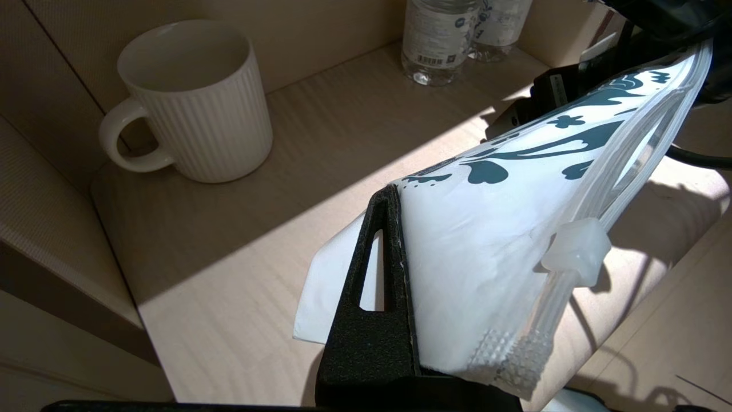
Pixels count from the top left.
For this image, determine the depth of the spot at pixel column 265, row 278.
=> 26.8 centimeters.
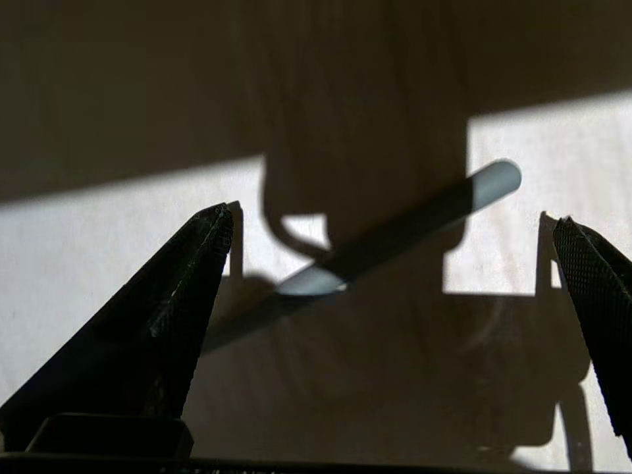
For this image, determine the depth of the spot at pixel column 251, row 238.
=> 14.2 centimeters.
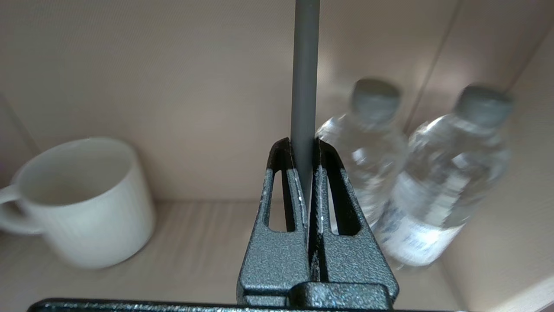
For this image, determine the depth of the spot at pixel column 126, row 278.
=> 28.2 centimeters.
